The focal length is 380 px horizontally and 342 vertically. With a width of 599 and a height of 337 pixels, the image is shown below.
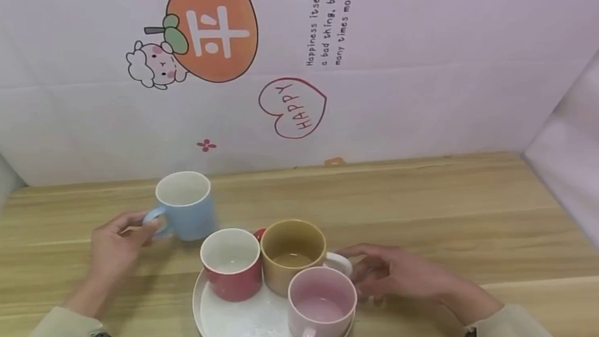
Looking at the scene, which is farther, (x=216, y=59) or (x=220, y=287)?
(x=216, y=59)

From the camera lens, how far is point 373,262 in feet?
1.806

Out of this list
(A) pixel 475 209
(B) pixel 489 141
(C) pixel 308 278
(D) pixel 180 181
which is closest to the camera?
(C) pixel 308 278

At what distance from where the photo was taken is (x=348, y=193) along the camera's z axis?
70.6cm

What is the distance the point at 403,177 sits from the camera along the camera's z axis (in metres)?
0.750

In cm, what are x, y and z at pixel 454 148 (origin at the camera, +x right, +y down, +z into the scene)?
(30.0, -4.0, 80.4)

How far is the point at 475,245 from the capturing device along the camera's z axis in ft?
2.095

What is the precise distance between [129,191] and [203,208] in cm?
25.4

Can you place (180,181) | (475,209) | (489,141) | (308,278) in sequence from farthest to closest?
(489,141), (475,209), (180,181), (308,278)

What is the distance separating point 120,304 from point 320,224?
35.2 cm

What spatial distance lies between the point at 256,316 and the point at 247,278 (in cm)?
6.2

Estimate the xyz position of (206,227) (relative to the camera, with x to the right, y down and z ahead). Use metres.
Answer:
(-0.149, 0.105, 0.586)

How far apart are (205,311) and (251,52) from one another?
0.419m

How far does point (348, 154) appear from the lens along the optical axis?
2.528 ft

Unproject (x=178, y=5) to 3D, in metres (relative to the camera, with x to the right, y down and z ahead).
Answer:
(-0.158, -0.236, 0.506)

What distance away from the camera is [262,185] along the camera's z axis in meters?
0.718

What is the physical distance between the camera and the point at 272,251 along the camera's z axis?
53.2 centimetres

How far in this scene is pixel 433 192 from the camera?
719mm

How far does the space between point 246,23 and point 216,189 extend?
0.320m

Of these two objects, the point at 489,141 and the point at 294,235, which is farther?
the point at 489,141

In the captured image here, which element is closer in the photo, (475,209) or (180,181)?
(180,181)

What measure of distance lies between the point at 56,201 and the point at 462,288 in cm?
71.4

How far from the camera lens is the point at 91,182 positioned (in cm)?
73.7
